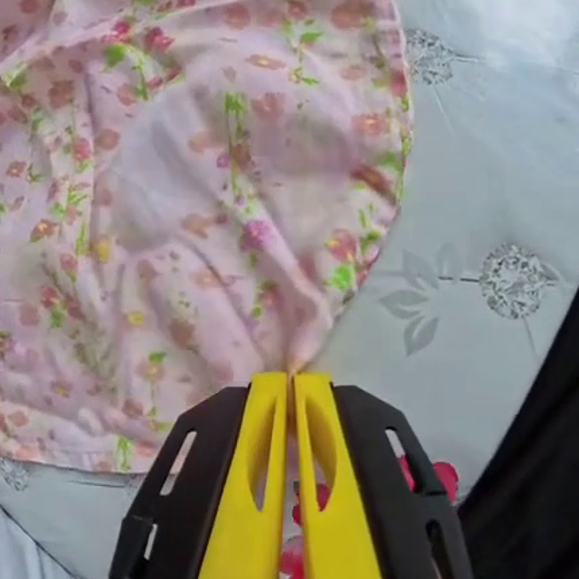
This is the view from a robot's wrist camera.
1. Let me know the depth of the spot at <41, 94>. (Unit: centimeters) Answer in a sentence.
The distance from the camera to the spot at <41, 94> is 24.4 centimeters.
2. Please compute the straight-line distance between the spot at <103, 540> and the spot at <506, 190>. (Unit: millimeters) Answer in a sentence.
The distance of the spot at <103, 540> from the spot at <506, 190> is about 395 millimeters.
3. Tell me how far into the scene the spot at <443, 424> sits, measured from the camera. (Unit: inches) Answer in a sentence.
The spot at <443, 424> lies at roughly 8.1 inches from the camera.
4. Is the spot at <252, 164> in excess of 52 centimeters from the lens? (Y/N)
N
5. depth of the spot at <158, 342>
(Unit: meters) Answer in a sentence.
The depth of the spot at <158, 342> is 0.230 meters.
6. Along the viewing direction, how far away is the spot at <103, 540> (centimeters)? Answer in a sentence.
The z-distance from the camera to the spot at <103, 540> is 24.6 centimeters.
